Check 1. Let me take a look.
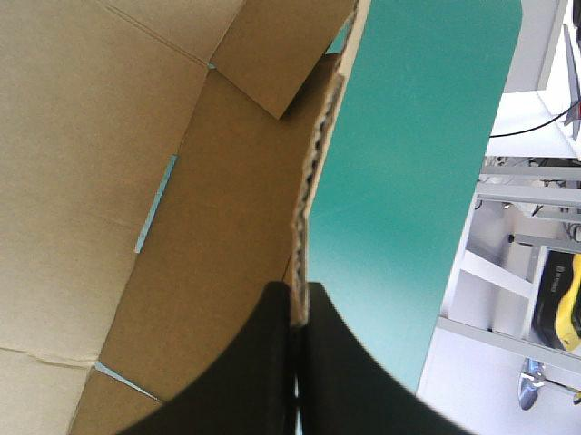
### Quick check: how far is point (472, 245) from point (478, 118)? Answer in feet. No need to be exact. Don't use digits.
Three feet

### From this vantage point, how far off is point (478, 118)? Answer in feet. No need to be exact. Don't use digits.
Two feet

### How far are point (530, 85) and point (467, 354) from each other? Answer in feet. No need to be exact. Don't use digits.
Three feet

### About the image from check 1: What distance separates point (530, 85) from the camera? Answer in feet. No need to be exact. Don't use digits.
Four feet

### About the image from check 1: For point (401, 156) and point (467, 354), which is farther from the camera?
Point (467, 354)

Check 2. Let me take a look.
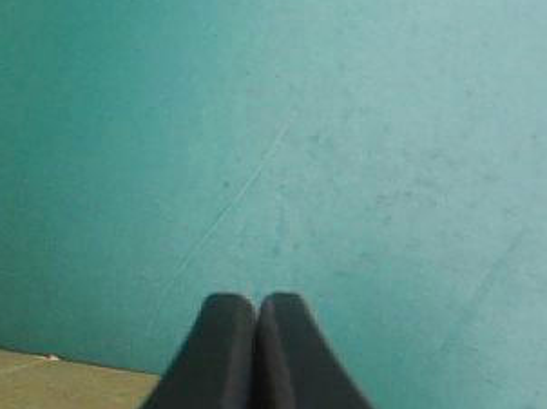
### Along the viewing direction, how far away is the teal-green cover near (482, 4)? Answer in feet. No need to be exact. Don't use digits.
One foot

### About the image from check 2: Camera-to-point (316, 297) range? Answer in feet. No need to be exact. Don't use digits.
One foot

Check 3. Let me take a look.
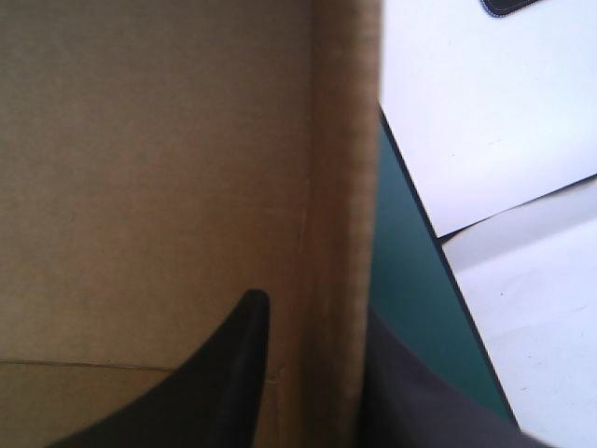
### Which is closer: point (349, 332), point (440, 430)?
Point (440, 430)

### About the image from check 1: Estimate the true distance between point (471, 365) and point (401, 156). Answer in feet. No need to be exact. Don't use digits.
Five feet

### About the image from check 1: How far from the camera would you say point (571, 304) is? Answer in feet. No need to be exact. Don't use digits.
Five feet

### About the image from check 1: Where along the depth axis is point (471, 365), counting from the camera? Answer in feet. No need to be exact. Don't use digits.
Five feet

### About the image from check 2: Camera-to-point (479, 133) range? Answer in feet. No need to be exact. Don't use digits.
One foot

